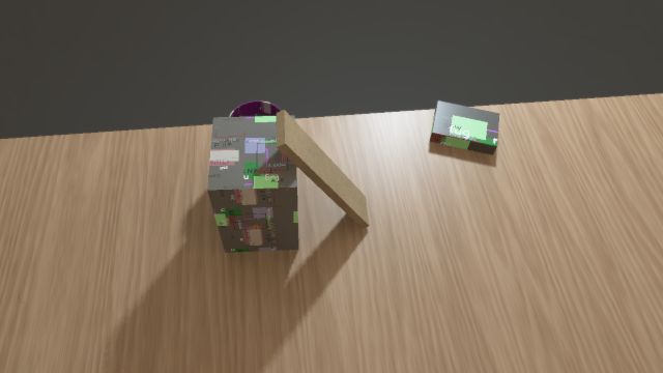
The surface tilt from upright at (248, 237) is 0 deg.
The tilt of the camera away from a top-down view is 35 deg.
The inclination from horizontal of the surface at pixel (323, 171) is 59 deg.
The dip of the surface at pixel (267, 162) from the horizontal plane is 0 deg.
